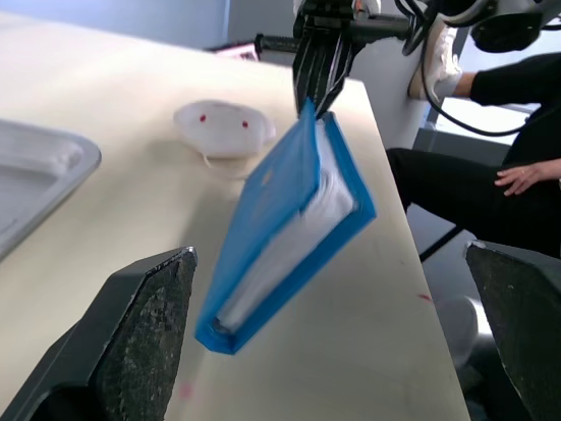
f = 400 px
Measured from the camera, the spot at pixel [341, 81] is 11.1 in away.
The range from the camera to the spot at pixel [467, 254] is 4.1 in.
As the crow flies, the spot at pixel [516, 365] to the spot at pixel [422, 32] is 11.9 in.
The spot at pixel [323, 31] and the spot at pixel [467, 254] sit about 9.4 in from each other.
The distance from the camera to the spot at pixel [323, 31] is 11.6 in.
The depth of the spot at pixel [422, 32] is 12.4 in.
Of the spot at pixel [504, 198] and the spot at pixel [516, 365], the one sitting further away is the spot at pixel [504, 198].
